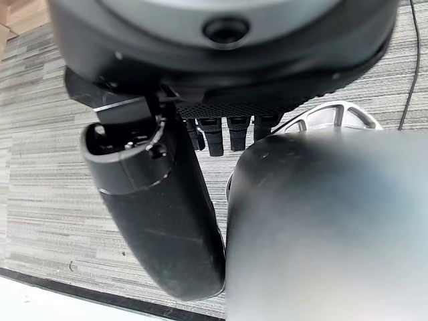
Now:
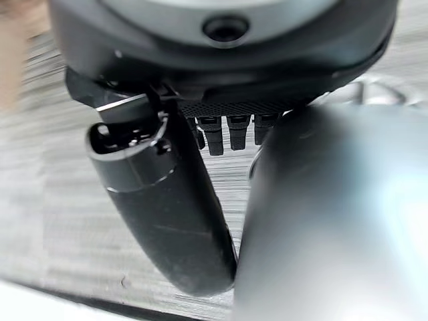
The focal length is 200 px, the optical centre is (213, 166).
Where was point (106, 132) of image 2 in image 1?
on the gripper
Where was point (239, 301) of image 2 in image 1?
on the gripper
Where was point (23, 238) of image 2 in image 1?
out of view
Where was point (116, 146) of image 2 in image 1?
on the gripper
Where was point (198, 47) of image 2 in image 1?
on the gripper
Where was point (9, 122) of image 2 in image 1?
out of view
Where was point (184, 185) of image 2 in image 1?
on the gripper
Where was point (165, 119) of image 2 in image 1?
on the gripper
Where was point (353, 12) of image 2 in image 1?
on the gripper
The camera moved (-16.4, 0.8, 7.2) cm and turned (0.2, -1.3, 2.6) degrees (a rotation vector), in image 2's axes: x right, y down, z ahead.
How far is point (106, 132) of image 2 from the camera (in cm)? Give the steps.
Same point in image 1: it moves with the camera, so can't triangulate
Depth ~ 6.3 cm
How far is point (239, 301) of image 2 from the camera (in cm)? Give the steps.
Same point in image 1: it moves with the camera, so can't triangulate
Depth ~ 7.2 cm
